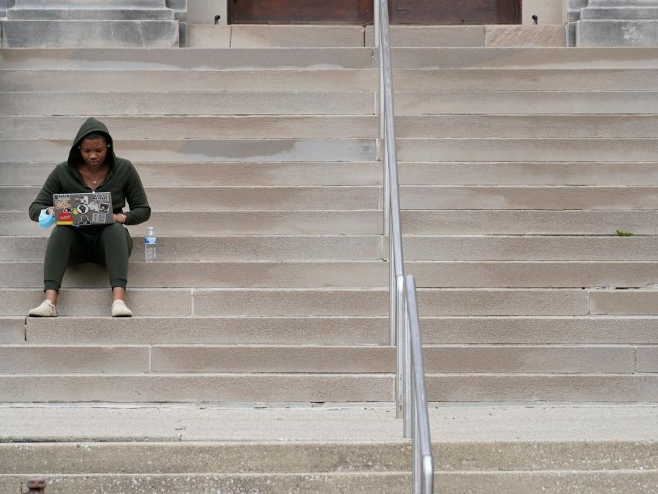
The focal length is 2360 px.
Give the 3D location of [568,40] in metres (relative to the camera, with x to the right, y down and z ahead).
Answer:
(2.18, -1.88, 21.45)

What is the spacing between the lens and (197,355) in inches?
521

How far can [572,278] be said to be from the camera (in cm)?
1449

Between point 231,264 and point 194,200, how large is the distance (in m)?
1.72

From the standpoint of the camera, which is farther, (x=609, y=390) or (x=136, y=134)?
(x=136, y=134)

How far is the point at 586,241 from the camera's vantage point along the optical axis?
15.0 meters

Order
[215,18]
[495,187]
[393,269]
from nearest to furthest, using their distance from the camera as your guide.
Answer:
1. [393,269]
2. [495,187]
3. [215,18]

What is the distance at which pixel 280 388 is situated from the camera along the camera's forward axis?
1293 cm

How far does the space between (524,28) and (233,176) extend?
5.58 m

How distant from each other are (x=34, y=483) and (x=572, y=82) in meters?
12.3

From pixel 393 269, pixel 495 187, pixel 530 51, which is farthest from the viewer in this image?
pixel 530 51

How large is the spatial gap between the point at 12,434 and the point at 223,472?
110cm

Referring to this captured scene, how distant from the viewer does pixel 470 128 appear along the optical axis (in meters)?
17.6

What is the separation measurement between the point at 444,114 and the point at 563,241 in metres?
3.25

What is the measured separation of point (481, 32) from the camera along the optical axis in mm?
21071

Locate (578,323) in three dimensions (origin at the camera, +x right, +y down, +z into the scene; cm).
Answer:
(145, 45, 1375)

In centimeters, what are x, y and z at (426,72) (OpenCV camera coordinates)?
(77, -138, 1869)

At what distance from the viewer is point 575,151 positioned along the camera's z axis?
17.2 meters

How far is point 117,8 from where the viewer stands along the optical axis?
2069cm

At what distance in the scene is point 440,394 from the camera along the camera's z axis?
13.0 metres

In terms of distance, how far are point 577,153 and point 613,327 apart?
3.59m

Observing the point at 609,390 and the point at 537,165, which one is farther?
the point at 537,165

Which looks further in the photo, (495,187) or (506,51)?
(506,51)
